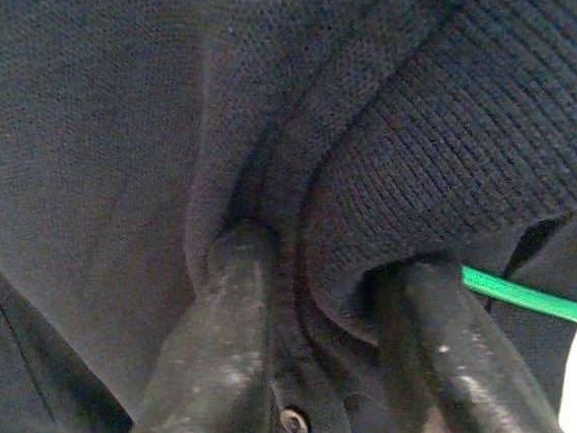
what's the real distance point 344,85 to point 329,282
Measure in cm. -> 3.6 cm
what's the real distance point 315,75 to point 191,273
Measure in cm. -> 5.7 cm
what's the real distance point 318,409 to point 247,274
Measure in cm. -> 6.8 cm
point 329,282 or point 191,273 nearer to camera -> point 329,282
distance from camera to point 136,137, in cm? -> 9.6 cm
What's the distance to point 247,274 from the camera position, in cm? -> 6.8 cm
